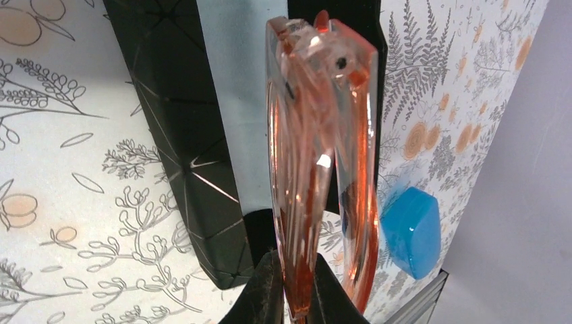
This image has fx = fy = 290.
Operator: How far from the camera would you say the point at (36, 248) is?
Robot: 11.3 centimetres.
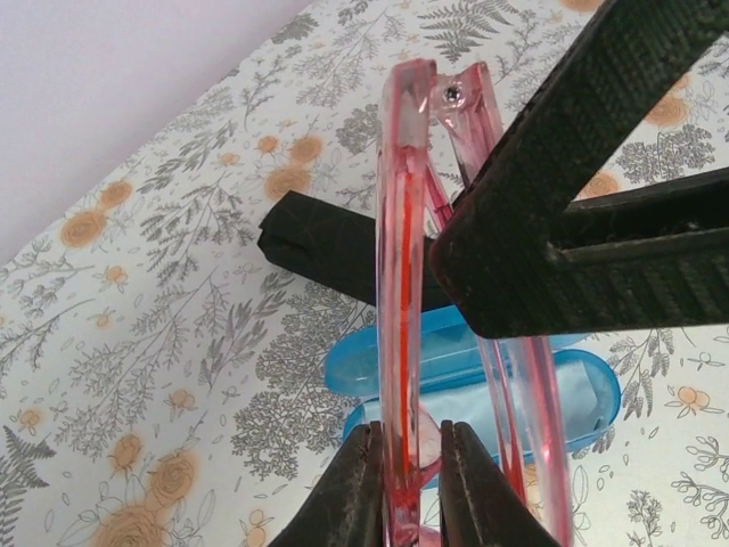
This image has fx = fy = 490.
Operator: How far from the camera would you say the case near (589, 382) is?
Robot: 29.0 centimetres.
